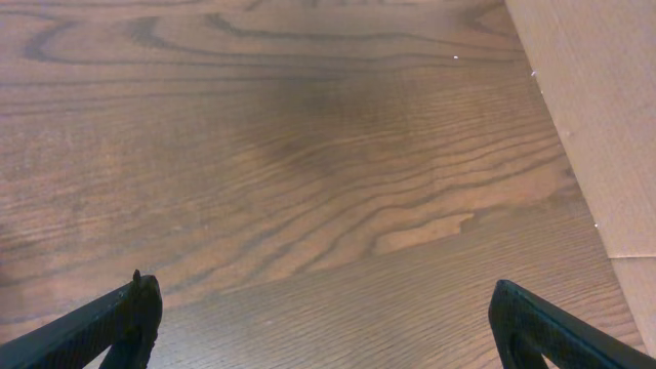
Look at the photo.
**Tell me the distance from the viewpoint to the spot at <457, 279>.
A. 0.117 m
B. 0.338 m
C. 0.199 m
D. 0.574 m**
B. 0.338 m

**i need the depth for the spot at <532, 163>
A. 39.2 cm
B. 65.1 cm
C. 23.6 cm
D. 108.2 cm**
A. 39.2 cm

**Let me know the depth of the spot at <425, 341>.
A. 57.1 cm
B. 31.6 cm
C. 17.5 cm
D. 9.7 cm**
B. 31.6 cm

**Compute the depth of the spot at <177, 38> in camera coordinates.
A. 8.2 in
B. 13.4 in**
B. 13.4 in

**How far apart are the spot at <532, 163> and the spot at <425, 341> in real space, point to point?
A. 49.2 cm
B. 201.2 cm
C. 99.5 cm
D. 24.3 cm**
D. 24.3 cm

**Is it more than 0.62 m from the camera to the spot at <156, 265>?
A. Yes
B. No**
B. No

